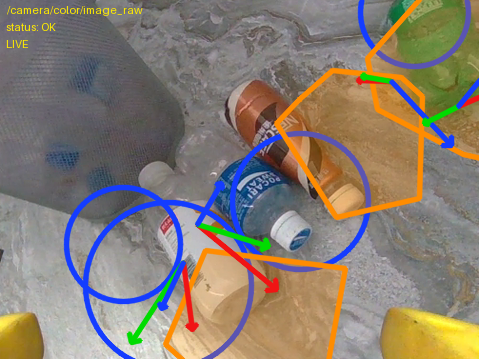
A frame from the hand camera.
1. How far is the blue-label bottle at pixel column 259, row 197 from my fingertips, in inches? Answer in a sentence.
From the fingertips, the distance to the blue-label bottle at pixel column 259, row 197 comes to 9.2 inches.
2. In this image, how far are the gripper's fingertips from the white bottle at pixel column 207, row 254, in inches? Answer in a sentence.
The gap from the gripper tips to the white bottle at pixel column 207, row 254 is around 8.9 inches.
